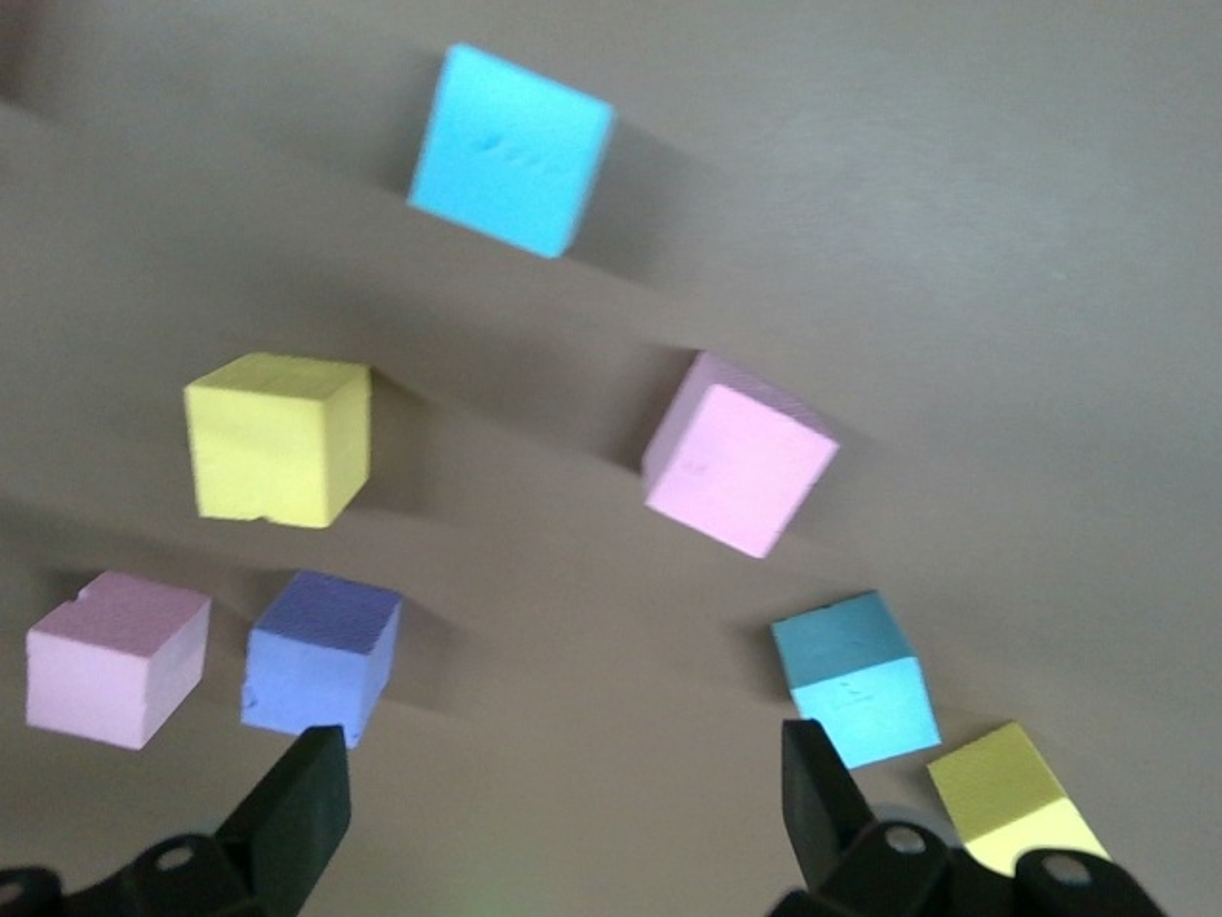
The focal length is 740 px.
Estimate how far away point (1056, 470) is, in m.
0.37
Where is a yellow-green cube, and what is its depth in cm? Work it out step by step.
Location: (277, 425)
Edge pixels: (191, 440), (369, 440)
Apparent span = 369 − 191 = 178 px
Physical span ≈ 7.9 cm
Depth = focal length × physical span / apparent span = 740 × 7.9 / 178 = 32.8 cm
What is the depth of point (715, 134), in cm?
32.1
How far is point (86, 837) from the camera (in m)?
0.50
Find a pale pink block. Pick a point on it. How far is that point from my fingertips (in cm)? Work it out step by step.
Where the fingertips would meet: pixel (566, 730), depth ≈ 16.4 cm
Pale pink block: pixel (117, 654), depth ≈ 36.6 cm
Forward = object depth − fingertip depth = 36.6 − 16.4 = 20.2 cm
Right of the fingertips ≈ -23.8 cm
Down from the fingertips ≈ 3.7 cm
Distance = √(forward² + right² + down²) = √(20.2² + (-23.8)² + 3.7²) = 31.4 cm
